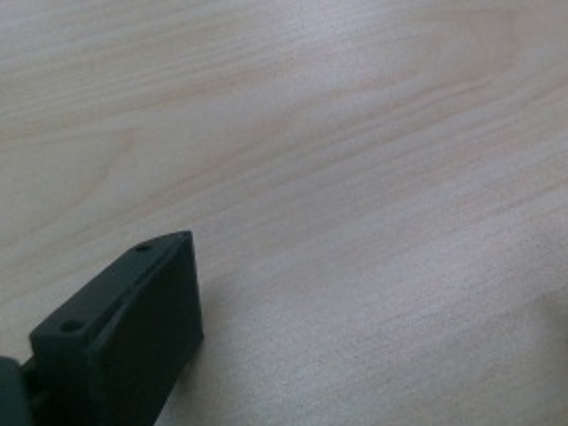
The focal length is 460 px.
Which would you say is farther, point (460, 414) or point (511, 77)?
point (511, 77)

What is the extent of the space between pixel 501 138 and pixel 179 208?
0.09 meters

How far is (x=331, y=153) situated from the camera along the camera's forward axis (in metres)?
0.12

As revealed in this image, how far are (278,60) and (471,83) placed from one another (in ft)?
0.19

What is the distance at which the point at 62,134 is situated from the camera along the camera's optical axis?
0.14 meters

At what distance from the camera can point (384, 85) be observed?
135 millimetres

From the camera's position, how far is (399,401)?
9.2 cm

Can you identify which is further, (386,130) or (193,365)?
(386,130)

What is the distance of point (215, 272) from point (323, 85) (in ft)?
0.21

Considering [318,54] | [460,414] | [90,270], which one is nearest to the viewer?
[460,414]

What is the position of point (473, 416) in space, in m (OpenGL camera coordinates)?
(0.039, -0.042, -0.089)

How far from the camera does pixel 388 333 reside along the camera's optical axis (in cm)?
9.9

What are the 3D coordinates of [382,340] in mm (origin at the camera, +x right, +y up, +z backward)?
(22, -28, -99)

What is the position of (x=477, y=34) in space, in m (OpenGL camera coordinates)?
(0.062, 0.057, -0.141)

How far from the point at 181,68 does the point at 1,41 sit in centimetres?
6.1

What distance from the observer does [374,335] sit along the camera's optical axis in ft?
0.33

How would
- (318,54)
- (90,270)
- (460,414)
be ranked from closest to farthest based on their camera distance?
(460,414), (90,270), (318,54)

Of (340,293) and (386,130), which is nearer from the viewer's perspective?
(340,293)

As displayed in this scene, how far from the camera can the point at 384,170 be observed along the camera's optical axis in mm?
120

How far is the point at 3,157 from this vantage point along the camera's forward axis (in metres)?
0.14

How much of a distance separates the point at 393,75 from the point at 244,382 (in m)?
0.10

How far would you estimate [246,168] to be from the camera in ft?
0.41

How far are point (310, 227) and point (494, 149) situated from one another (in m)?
0.06
